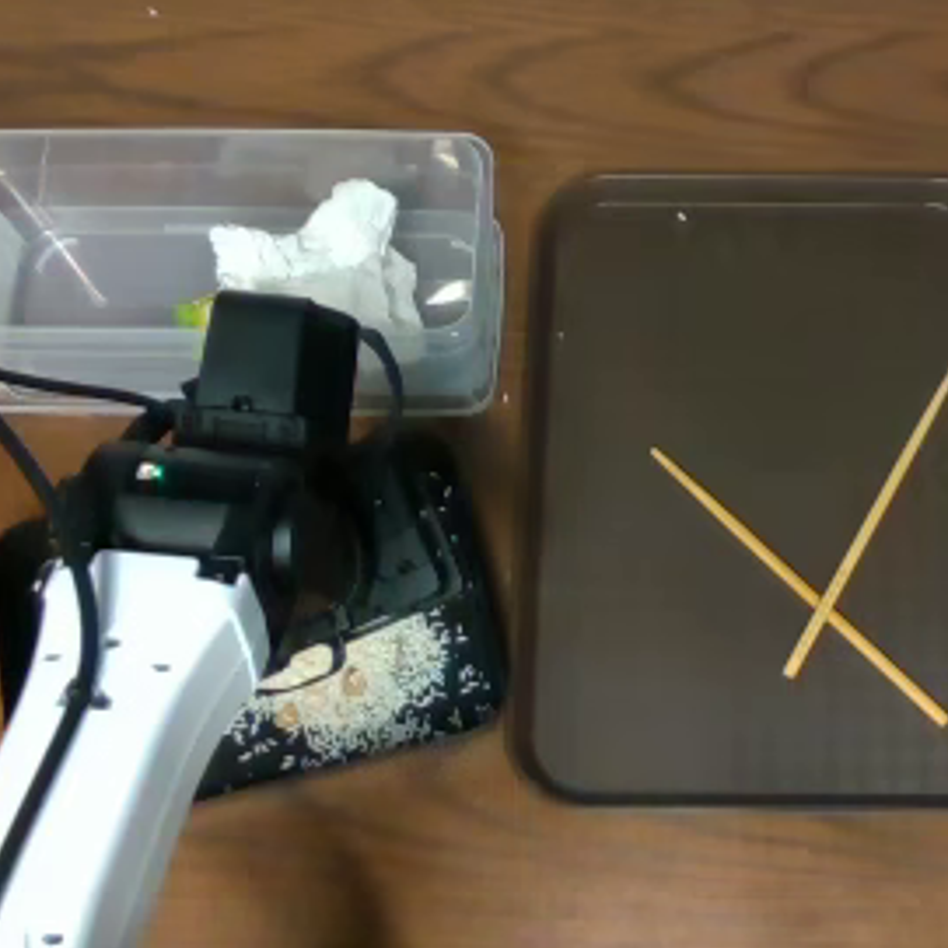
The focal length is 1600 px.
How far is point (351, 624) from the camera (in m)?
0.72
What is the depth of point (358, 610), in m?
0.71
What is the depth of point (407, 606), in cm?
72.0
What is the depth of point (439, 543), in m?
0.74
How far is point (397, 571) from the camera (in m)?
0.72
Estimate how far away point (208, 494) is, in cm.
54.5
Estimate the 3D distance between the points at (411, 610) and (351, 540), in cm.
5.6
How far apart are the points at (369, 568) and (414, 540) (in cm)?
2.8
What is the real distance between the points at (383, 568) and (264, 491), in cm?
18.0
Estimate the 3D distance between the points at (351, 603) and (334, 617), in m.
0.01
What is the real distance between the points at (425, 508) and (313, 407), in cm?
13.0
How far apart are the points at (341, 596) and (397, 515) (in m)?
0.06
